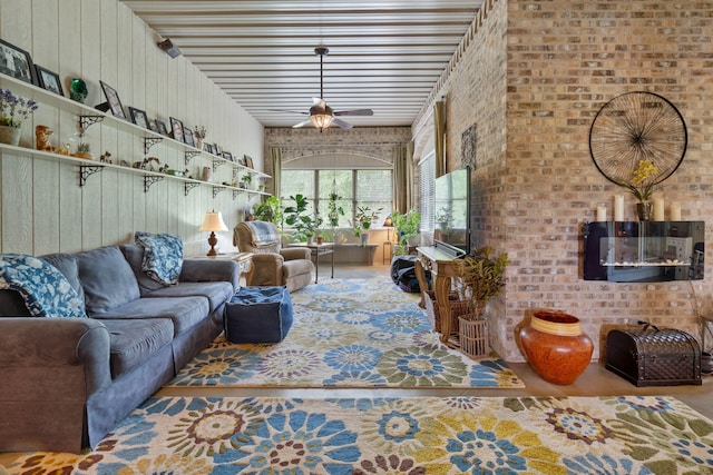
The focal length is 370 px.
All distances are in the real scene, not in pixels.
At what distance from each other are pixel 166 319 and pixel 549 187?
9.86 ft

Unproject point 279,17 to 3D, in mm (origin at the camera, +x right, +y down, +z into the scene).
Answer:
(-785, -2235, 3729)

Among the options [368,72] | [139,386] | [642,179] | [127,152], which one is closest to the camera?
[139,386]

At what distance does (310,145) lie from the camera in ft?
27.3

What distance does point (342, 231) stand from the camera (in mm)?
8367

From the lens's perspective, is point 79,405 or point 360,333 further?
point 360,333

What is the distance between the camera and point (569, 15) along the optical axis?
286 centimetres

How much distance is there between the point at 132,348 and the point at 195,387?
632 millimetres

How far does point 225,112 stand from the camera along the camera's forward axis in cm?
606

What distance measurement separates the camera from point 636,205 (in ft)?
9.52

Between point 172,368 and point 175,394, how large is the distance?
245mm

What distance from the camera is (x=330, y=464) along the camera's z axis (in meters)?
1.73

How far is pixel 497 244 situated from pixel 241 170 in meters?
5.12

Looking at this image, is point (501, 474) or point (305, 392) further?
point (305, 392)

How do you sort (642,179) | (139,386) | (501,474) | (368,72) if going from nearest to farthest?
(501,474)
(139,386)
(642,179)
(368,72)

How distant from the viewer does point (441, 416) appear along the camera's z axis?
83.9 inches

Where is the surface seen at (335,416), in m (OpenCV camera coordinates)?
(-0.12, 1.04, 2.13)

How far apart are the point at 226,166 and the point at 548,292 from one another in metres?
5.13

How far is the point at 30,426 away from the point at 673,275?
4225mm

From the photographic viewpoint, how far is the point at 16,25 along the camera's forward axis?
240 cm

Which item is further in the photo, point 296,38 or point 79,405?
point 296,38

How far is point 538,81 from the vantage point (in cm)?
288

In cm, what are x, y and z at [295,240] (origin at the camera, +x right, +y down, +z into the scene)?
(-132, 7, 802)
